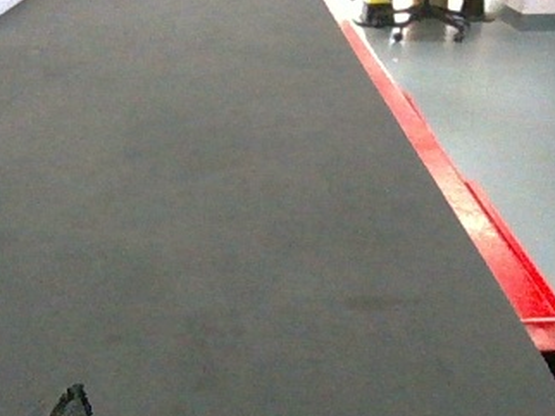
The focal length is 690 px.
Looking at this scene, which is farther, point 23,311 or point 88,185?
point 88,185

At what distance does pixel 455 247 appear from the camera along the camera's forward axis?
56.8cm

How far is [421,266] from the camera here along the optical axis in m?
0.540

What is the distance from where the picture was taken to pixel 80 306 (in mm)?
494

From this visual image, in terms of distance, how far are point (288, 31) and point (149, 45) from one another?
0.783 feet

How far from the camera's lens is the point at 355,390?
41.5 centimetres

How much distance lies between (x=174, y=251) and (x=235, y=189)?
12.4cm

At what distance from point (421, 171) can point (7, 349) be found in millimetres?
429

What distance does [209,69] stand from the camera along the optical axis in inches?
39.54

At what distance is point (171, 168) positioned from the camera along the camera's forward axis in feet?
2.340

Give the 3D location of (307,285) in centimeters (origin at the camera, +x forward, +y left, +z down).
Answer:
(51.7, -2.3, 5.8)

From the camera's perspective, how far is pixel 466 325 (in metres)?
0.471

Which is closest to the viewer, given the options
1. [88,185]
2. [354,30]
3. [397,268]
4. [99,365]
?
[99,365]

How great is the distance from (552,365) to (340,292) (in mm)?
156

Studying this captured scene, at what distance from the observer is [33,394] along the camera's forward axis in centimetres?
41.4

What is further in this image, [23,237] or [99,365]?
[23,237]

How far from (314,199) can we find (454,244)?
141 mm

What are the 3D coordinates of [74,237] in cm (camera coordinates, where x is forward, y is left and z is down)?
(58.3, 16.8, 2.5)

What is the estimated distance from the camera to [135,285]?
51.7 centimetres

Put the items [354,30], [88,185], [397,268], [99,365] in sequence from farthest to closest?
[354,30] → [88,185] → [397,268] → [99,365]

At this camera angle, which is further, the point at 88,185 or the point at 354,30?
the point at 354,30

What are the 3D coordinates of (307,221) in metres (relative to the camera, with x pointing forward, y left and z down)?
(0.608, -0.027, 0.013)

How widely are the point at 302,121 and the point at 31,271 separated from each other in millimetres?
395
